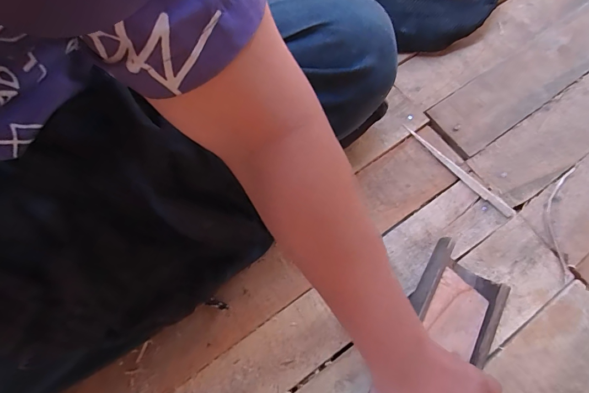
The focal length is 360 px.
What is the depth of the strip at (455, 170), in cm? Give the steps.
Edge pixels: (407, 130), (514, 215)
Real span ~ 17.8 cm
Span in pixels = sqrt((514 - 407)**2 + (215 - 130)**2) = 137 px
Depth = focal length * real span / span in pixels = 360 * 17.8 / 137 = 46.8 cm
